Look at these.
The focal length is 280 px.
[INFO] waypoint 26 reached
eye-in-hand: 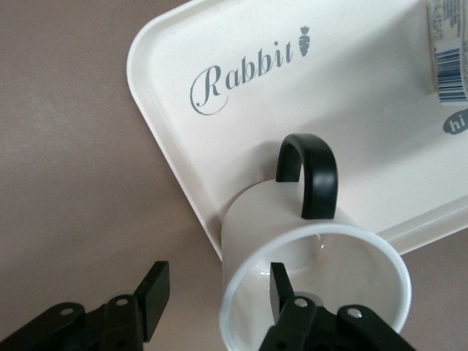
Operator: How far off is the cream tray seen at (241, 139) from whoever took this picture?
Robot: 19.4 centimeters
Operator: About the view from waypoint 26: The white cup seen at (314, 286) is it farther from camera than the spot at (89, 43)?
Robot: yes
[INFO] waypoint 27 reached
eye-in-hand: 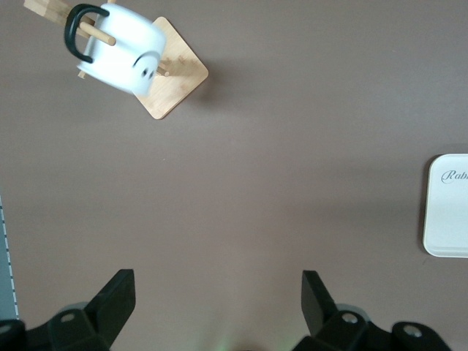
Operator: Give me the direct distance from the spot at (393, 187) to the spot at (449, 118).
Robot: 17.3 centimeters
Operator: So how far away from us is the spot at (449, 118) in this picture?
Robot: 56.7 centimeters
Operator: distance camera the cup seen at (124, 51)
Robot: 33.0 centimeters
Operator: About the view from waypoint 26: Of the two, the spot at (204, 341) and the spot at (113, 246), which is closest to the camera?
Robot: the spot at (113, 246)
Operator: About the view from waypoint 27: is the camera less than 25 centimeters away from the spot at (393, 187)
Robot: no
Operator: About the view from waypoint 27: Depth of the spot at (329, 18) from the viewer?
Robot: 56.6 centimeters
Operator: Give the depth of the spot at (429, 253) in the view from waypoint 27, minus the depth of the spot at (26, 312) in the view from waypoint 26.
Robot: 39.0 centimeters
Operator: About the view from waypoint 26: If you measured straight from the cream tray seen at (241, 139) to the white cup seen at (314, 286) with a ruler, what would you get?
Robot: 12.3 centimeters
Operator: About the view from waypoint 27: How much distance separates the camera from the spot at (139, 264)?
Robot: 70.8 centimeters
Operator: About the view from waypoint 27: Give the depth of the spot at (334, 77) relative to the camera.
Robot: 58.3 centimeters
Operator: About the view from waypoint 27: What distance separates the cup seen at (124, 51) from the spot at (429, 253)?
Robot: 69.6 centimeters
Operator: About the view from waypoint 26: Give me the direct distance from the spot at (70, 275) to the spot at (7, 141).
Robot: 10.7 centimeters
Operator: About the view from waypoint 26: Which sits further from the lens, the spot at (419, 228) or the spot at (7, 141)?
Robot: the spot at (419, 228)
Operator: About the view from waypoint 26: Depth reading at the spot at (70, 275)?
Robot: 21.8 centimeters
